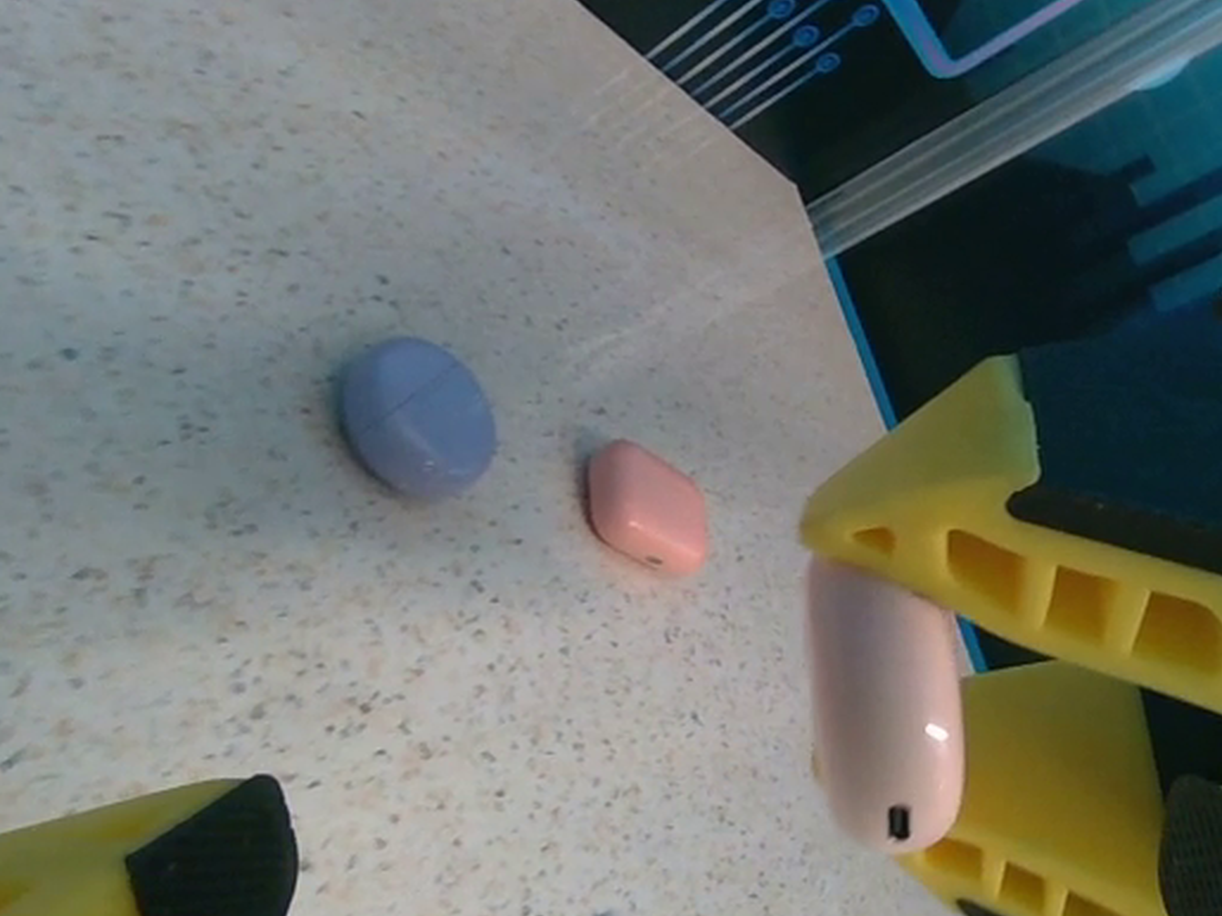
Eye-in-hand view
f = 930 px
Prompt: In a list sorted by increasing x-coordinate, would an object exactly at the image centre come before or after the pink case near (x=881, y=698)?
Response: Before.

Prompt: Which side should I shove the pink case near (x=881, y=698) from, right or left, so it slides out of the frame across the closer side edge?
Response: Left.

